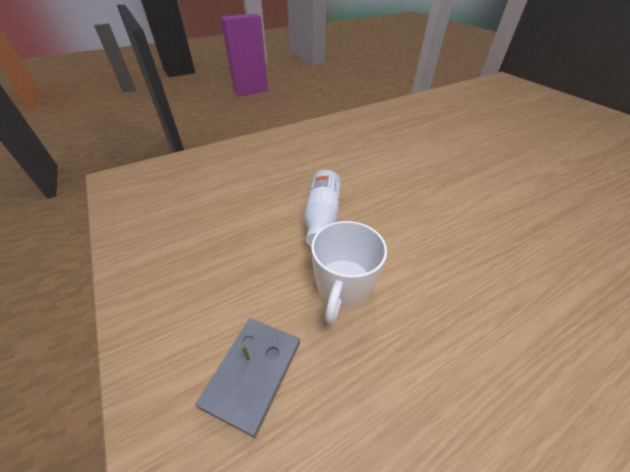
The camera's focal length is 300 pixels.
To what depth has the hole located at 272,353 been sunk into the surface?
0.006m
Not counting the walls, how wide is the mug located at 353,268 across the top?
0.079m
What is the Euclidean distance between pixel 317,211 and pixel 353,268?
0.093m
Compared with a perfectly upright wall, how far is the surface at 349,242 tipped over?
5 deg
